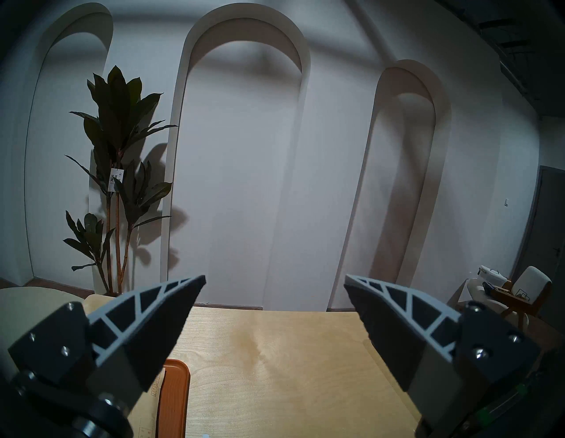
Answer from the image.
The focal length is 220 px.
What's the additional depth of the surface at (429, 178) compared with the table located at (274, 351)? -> 1.37 metres
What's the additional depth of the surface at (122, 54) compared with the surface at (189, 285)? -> 0.95 metres
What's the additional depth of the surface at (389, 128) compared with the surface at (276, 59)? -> 0.32 metres
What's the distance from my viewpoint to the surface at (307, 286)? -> 1.67 metres
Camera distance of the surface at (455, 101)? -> 1.59 metres
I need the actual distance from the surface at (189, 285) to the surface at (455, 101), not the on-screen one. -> 2.44 metres
